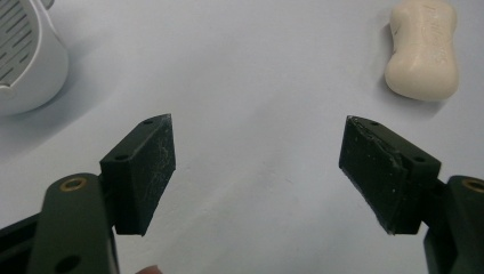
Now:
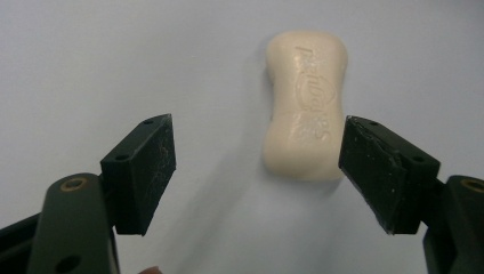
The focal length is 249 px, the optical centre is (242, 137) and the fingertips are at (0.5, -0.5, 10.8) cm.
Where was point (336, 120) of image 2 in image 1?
[450, 54]
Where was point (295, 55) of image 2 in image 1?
[421, 10]
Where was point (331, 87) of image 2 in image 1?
[448, 33]
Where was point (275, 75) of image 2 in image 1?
[401, 24]
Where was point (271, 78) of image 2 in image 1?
[393, 29]
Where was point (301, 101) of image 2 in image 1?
[426, 37]
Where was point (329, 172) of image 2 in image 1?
[445, 91]
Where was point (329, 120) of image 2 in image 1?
[446, 53]
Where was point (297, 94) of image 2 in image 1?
[423, 33]
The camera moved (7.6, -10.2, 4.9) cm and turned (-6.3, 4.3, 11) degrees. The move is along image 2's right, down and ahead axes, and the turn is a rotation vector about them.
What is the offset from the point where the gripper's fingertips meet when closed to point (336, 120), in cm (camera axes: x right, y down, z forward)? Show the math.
In image 1: (450, 54)
Lens distortion: small
With the camera's turn undone = (450, 54) rotated by (6.3, -4.3, -11) degrees = (408, -9)
Shift in y = -9 − 120 = -129 px
Pixels from centre = -9 − 137 = -146 px
Depth = (focal length × move down − pixels from centre × move ahead) ÷ shift = (249 × (-10.2) − (-146) × 4.9) ÷ (-129) = (-2539.8 − (-715.4)) ÷ (-129) = -1824.4 ÷ (-129) = 14.1 cm
Right of the camera = (x − centre x) × depth ÷ focal length = (336 − 242) × 14.1 ÷ 249 = 5.3 cm
Down from the camera = (y − centre y) × depth ÷ focal length = (120 − 137) × 14.1 ÷ 249 = -1.0 cm
From the fingertips = (right, down, depth) − fingertips = (5.3, -1.0, 14.1) − (0.5, -0.5, 10.8) = (4.8, -0.5, 3.3) cm
Would closing now pinch that exact spot? no
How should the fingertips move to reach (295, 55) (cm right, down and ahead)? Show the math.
In image 1: (421, 10)
Lens distortion: small
With the camera's turn undone = (421, 10) rotated by (6.3, -4.3, -11) degrees = (375, -51)
Shift in y = -51 − 55 = -106 px
Pixels from centre = -51 − 137 = -188 px
Depth = (focal length × move down − pixels from centre × move ahead) ÷ shift = (249 × (-10.2) − (-188) × 4.9) ÷ (-106) = (-2539.8 − (-921.2)) ÷ (-106) = -1618.6 ÷ (-106) = 15.3 cm
Right of the camera = (x − centre x) × depth ÷ focal length = (295 − 242) × 15.3 ÷ 249 = 3.3 cm
Down from the camera = (y − centre y) × depth ÷ focal length = (55 − 137) × 15.3 ÷ 249 = -5.0 cm
From the fingertips = (right, down, depth) − fingertips = (3.3, -5.0, 15.3) − (0.5, -0.5, 10.8) = (2.8, -4.5, 4.5) cm
Would closing now pinch that exact spot? no
